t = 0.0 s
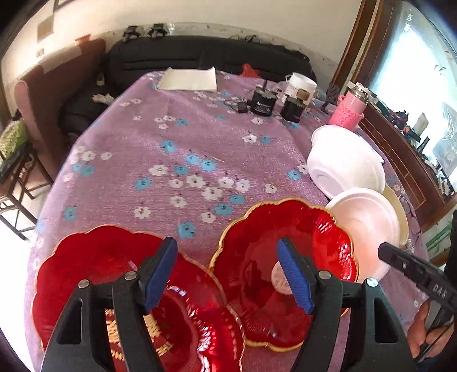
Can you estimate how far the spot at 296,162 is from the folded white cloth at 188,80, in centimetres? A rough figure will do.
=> My estimate is 41 cm.
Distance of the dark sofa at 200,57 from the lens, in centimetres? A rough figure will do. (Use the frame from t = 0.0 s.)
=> Somewhere near 104 cm.
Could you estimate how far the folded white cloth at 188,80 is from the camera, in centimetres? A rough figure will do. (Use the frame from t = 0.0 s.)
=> Its depth is about 46 cm.
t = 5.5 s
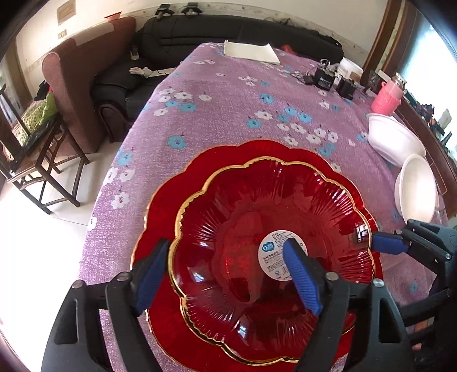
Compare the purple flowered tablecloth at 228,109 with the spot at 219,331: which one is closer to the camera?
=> The closer one is the spot at 219,331.
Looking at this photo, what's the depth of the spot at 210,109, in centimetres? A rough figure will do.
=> About 24 cm from the camera.
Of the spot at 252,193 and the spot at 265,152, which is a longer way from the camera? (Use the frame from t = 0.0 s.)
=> The spot at 265,152 is deeper.
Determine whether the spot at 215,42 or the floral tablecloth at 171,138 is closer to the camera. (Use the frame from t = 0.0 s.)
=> The floral tablecloth at 171,138 is closest.
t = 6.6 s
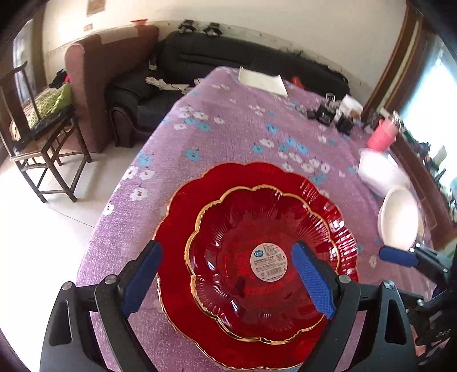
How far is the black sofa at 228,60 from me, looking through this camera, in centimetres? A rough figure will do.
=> About 114 cm.
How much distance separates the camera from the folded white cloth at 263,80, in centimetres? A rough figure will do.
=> Close to 54 cm.
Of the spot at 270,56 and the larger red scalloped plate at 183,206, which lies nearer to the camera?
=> That's the larger red scalloped plate at 183,206.
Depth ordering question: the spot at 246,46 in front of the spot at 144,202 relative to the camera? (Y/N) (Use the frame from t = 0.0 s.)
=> N
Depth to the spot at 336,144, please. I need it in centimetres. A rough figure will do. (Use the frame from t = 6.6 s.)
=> Approximately 37 cm.
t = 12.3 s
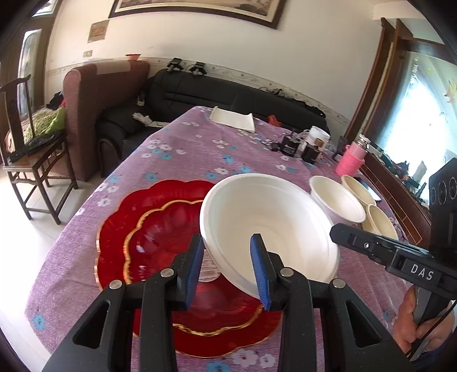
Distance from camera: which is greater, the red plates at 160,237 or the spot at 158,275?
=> The red plates at 160,237 is deeper.
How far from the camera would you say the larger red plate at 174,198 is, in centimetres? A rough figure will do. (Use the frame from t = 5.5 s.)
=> The camera is 12 cm from the larger red plate at 174,198.
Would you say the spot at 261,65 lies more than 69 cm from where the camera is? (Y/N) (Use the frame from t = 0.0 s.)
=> Y
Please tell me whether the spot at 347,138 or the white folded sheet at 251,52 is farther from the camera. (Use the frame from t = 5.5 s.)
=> The white folded sheet at 251,52, it's more distant.
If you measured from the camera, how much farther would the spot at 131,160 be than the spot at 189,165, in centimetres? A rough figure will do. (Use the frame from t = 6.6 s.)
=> About 93 cm further away.
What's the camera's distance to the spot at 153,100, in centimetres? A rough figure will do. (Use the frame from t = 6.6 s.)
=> It's 97 cm away.
